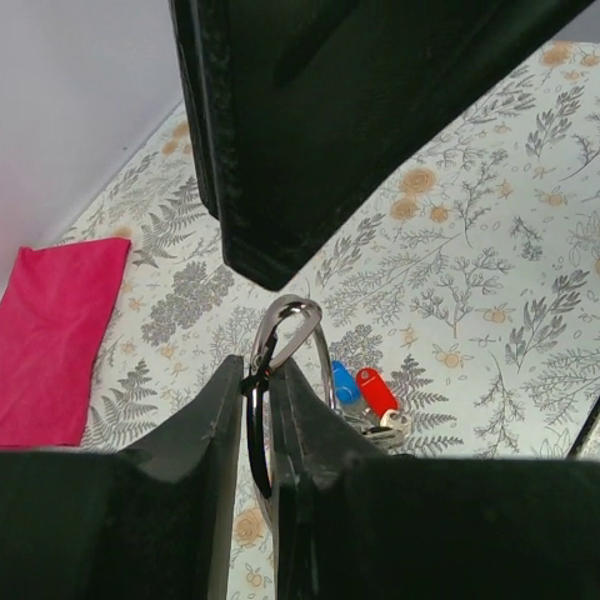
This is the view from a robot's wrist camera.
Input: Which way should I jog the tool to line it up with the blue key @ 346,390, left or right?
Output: Right.
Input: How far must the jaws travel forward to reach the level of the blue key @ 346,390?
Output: 5.6 in.
